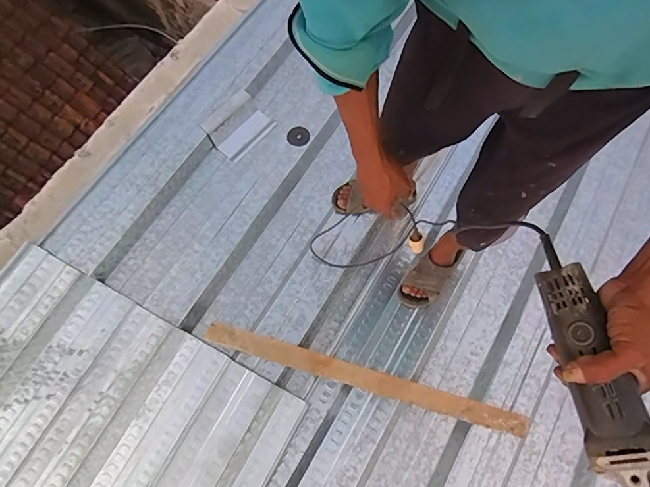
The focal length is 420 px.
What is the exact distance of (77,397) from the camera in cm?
124.4

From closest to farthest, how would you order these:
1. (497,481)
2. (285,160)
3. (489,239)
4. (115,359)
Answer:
1. (489,239)
2. (497,481)
3. (115,359)
4. (285,160)

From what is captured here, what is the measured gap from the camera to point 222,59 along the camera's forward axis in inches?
64.18

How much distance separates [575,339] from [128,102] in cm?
167.7

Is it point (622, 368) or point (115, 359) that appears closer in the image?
point (622, 368)

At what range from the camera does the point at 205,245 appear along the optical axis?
1.36 meters

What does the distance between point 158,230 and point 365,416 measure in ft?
2.88

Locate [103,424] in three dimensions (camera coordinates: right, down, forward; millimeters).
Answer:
(-603, 494, 1205)

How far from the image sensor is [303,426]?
1.21 meters

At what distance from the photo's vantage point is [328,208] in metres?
1.40

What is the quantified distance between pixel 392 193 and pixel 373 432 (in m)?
0.76

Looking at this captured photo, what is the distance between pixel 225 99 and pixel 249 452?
1153mm

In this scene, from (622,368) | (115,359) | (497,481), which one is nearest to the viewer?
(622,368)

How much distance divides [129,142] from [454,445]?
1474 mm

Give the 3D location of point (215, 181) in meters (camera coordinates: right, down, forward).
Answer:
(-0.372, -0.216, 1.473)

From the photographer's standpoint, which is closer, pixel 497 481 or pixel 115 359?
pixel 497 481

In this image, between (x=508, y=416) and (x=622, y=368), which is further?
(x=508, y=416)

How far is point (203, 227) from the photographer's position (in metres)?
1.39

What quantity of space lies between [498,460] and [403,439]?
254 mm

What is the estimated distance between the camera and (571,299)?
42.4cm

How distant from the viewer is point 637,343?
36.8 centimetres

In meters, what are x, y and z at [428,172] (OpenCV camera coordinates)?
(0.365, -0.253, 1.457)

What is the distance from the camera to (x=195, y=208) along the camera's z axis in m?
1.44
